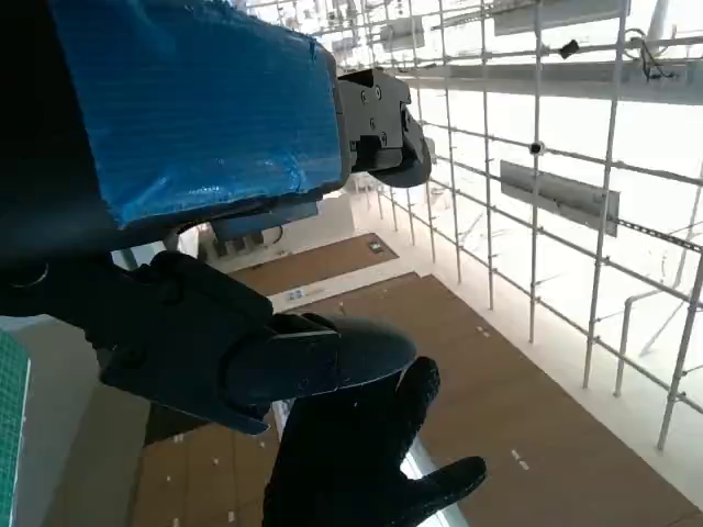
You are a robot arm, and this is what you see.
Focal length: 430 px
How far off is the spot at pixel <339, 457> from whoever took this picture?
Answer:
The camera is separated from the spot at pixel <339, 457> by 240mm.
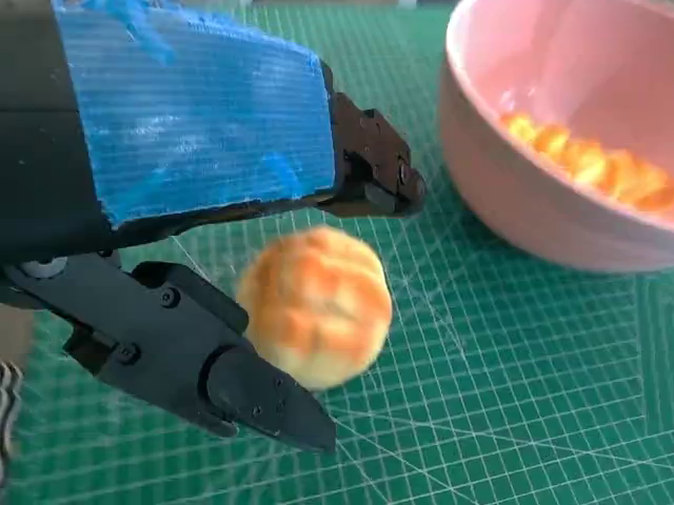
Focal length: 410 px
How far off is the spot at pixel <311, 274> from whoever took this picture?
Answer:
The camera is separated from the spot at pixel <311, 274> by 138mm.
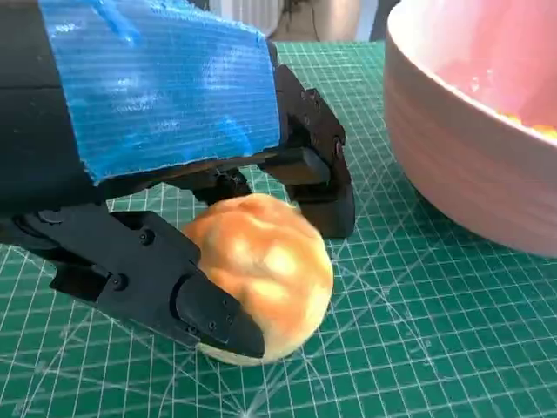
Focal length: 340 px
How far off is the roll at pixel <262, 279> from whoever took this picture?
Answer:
The camera is separated from the roll at pixel <262, 279> by 116mm.
